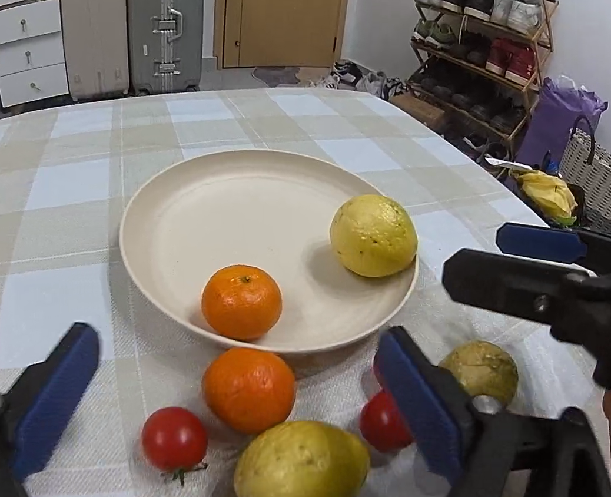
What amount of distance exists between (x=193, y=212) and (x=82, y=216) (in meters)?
0.105

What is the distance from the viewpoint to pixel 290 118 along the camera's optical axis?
513 millimetres

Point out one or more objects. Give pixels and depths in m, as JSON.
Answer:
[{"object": "table", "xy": [12, 221], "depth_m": 0.255}]

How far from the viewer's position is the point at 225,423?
0.537 feet

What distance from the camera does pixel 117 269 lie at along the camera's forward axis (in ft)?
0.806

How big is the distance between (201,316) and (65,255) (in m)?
0.130

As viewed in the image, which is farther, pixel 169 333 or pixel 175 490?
pixel 169 333

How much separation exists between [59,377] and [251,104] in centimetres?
52.6

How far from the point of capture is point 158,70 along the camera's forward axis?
70.03 inches

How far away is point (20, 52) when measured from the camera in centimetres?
123.6

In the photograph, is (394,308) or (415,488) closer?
(415,488)

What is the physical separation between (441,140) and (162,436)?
57.2cm

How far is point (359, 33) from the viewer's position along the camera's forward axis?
2.914m

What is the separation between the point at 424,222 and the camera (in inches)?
14.36

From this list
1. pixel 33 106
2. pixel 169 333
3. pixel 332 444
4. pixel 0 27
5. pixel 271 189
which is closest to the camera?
pixel 332 444

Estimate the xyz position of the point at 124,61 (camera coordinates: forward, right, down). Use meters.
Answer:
(1.635, -0.974, -1.047)

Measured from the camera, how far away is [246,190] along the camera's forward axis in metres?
0.337

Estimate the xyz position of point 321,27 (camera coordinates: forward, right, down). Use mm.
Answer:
(2903, 224, -2017)
